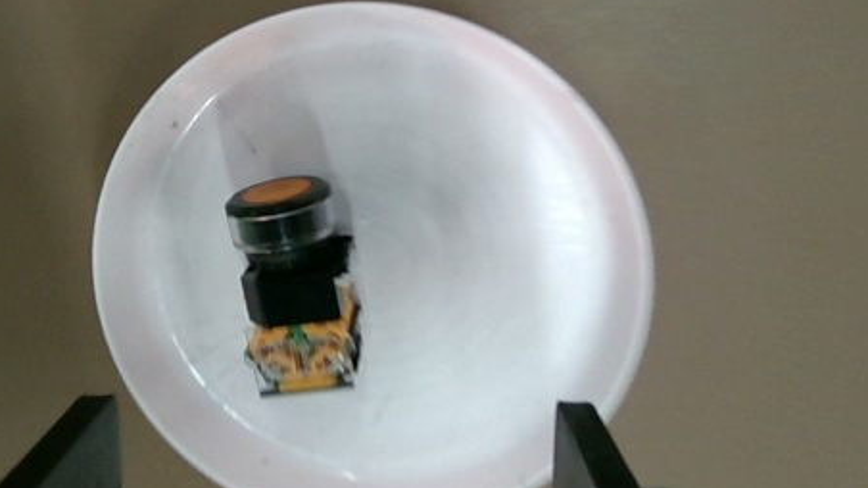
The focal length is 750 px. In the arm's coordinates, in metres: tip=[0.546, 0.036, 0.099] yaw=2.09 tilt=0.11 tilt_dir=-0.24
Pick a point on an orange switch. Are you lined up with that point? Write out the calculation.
Orange switch: at (287, 291)
Going straight down, the gripper lands at: (379, 267)
Error right in the image: about -0.027 m
Error up in the image: about 0.001 m
Image right, in the arm's axes = (cos(yaw), sin(yaw)) = (cos(2.09), sin(2.09)) = (-0.496, 0.868)
Image up, in the arm's axes = (-sin(yaw), cos(yaw)) = (-0.868, -0.496)
Move = error right * image right + error up * image up = -0.027 * (-0.496, 0.868) + 0.001 * (-0.868, -0.496) = (0.013, -0.024) m
New position = tip + move = (0.546, 0.036) + (0.013, -0.024) = (0.559, 0.012) m
Length of the move = sqrt(0.013^2 + (-0.024)^2) = 0.027 m
Lined up (within 0.02 m)? 0.027 >= 0.02, so no
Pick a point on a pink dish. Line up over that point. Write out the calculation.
Pink dish: at (540, 262)
Going straight down, the gripper lands at: (379, 267)
Error right in the image: about 0.054 m
Error up in the image: about 0.004 m
Image right, in the arm's axes = (cos(yaw), sin(yaw)) = (cos(2.09), sin(2.09)) = (-0.496, 0.868)
Image up, in the arm's axes = (-sin(yaw), cos(yaw)) = (-0.868, -0.496)
Move = error right * image right + error up * image up = 0.054 * (-0.496, 0.868) + 0.004 * (-0.868, -0.496) = (-0.030, 0.045) m
New position = tip + move = (0.546, 0.036) + (-0.030, 0.045) = (0.516, 0.081) m
Length of the move = sqrt((-0.030)^2 + 0.045^2) = 0.054 m
Lined up before moving (within 0.02 m)? 0.054 >= 0.02, so no
